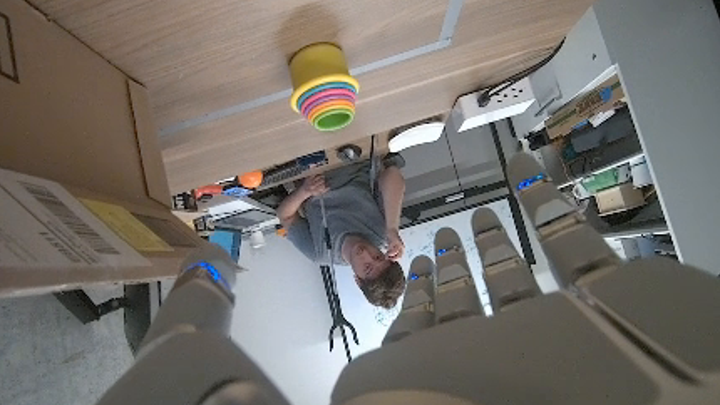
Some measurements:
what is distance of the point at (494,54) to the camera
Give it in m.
From the lens, the point at (494,54) is about 0.591 m away.
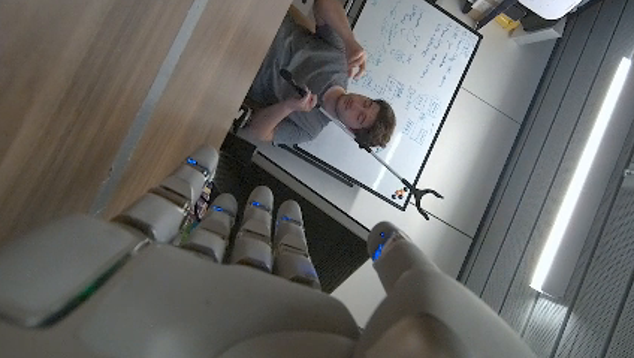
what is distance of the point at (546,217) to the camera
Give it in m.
From the lens, the point at (546,217) is about 1.907 m away.
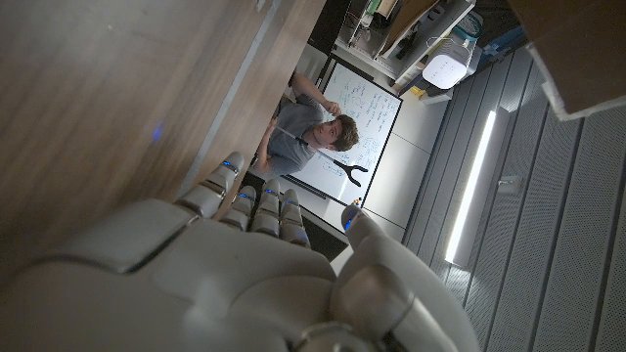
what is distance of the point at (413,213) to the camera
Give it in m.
From the lens, the point at (413,213) is about 2.412 m away.
